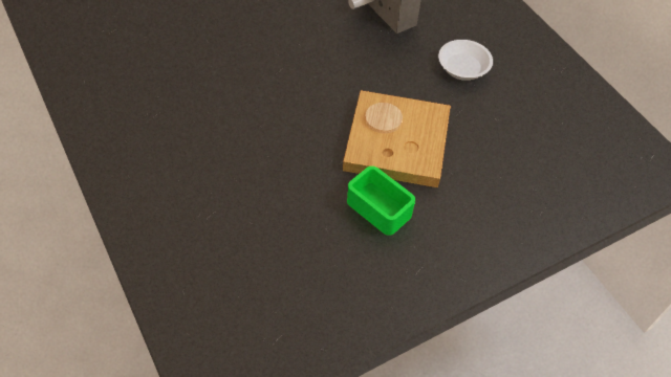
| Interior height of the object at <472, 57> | 1.4 centimeters |
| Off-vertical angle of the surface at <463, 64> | 90 deg |
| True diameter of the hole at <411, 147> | 1.8 centimeters |
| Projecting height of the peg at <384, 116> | 0.6 centimeters |
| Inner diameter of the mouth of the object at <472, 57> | 6.5 centimeters |
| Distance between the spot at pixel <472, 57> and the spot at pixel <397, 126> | 18.8 centimeters |
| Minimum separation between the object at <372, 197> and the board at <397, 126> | 0.9 centimeters |
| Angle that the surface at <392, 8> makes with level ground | 90 deg |
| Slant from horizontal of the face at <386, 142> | 1 deg |
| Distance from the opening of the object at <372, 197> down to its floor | 2.8 centimeters |
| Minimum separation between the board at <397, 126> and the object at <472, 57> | 5.7 centimeters |
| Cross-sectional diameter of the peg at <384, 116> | 4.6 centimeters |
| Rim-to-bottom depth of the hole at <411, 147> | 0.3 centimeters |
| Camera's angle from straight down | 36 deg |
